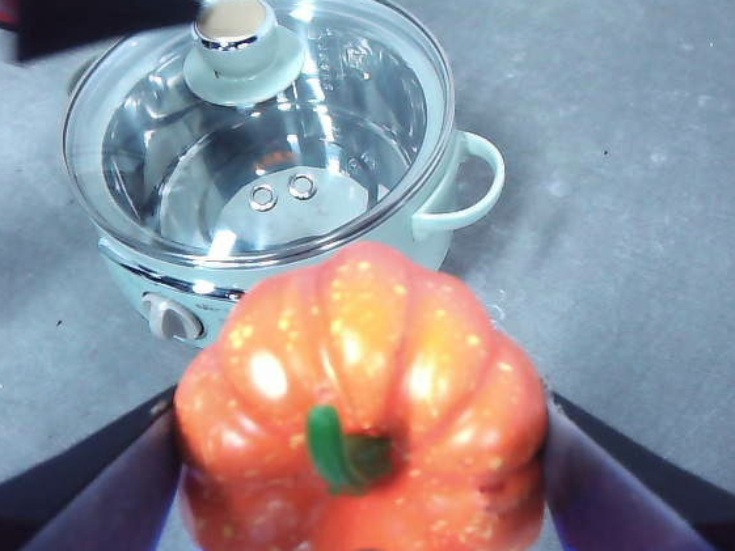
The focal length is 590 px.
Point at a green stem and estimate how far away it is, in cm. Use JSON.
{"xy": [346, 454], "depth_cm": 9.4}
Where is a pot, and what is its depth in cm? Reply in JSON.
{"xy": [455, 185], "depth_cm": 36.9}
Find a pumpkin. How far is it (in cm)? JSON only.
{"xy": [363, 406], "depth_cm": 9.6}
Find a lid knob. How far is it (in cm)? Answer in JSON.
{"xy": [236, 34], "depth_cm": 31.4}
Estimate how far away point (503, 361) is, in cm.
10.6
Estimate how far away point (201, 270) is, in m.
0.311
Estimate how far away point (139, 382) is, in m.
0.425
